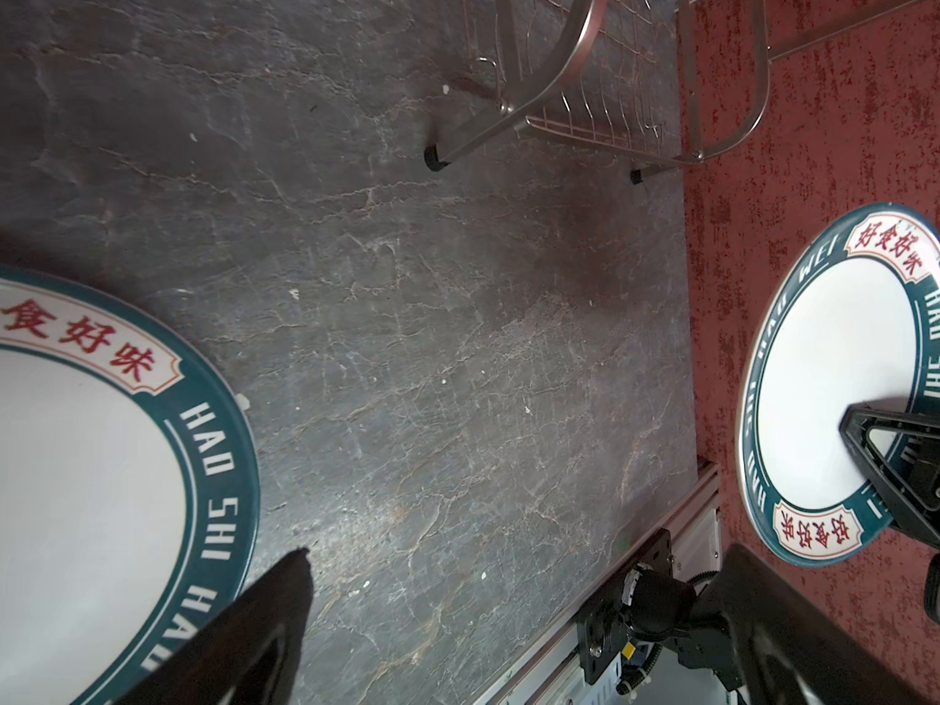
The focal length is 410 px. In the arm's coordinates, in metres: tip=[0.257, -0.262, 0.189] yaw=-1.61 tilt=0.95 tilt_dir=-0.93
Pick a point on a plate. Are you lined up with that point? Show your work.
Plate: pixel (859, 332)
Where the gripper would land if it went straight down: (264, 454)
Error right in the picture ≈ 0.222 m
Error up in the picture ≈ 0.058 m
Picture right, in the arm's axes = (cos(yaw), sin(yaw)) = (cos(-1.61), sin(-1.61)) = (-0.039, -0.999)
Picture up, in the arm's axes = (-sin(yaw), cos(yaw)) = (0.999, -0.039)
Move = error right × picture right + error up × picture up = 0.222 × (-0.039, -0.999) + 0.058 × (0.999, -0.039) = (0.049, -0.224) m
Target = tip + move = (0.257, -0.262) + (0.049, -0.224) = (0.306, -0.486) m
Distance to move = √(0.049² + (-0.224)²) = 0.229 m
Lined up (within 0.02 m)? 0.229 ≥ 0.02, so no
